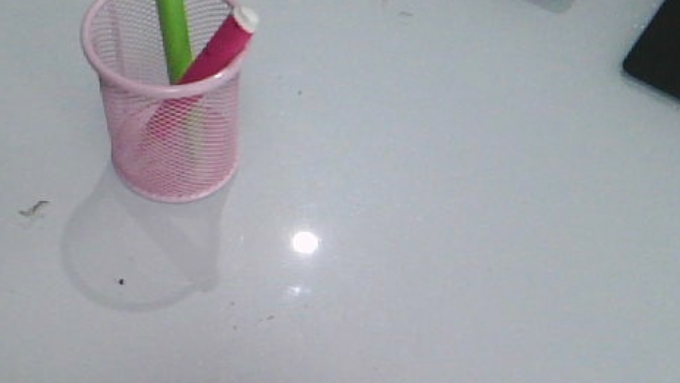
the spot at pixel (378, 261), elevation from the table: 0.0 centimeters
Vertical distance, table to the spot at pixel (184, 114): 8.2 centimeters
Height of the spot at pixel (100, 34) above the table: 9.0 centimeters
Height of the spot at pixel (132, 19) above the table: 8.4 centimeters
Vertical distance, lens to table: 37.1 centimeters
